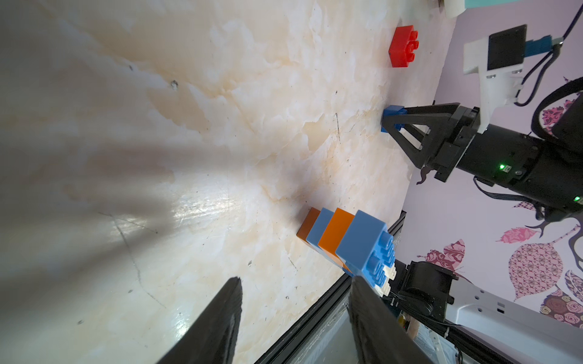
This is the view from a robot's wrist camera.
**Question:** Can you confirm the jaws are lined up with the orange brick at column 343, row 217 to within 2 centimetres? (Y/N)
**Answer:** N

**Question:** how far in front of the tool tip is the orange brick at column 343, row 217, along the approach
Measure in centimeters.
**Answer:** Estimated 6.7 centimetres.

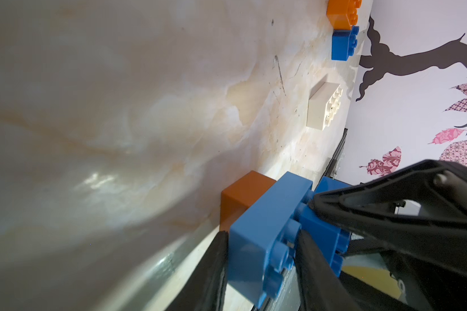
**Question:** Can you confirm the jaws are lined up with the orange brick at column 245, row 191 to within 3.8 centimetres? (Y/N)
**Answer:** Y

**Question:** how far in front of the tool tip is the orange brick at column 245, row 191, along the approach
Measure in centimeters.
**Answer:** Estimated 1.7 centimetres.

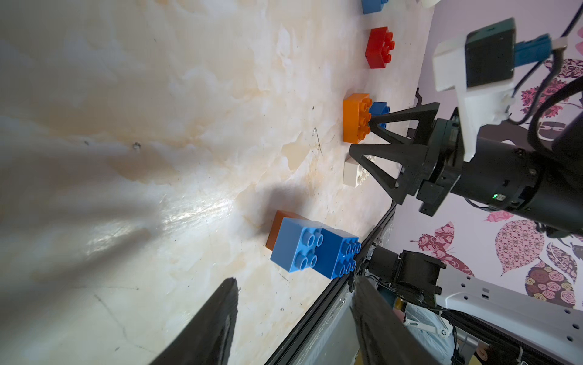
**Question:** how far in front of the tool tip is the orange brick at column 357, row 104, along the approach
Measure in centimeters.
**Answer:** Estimated 17.1 centimetres.

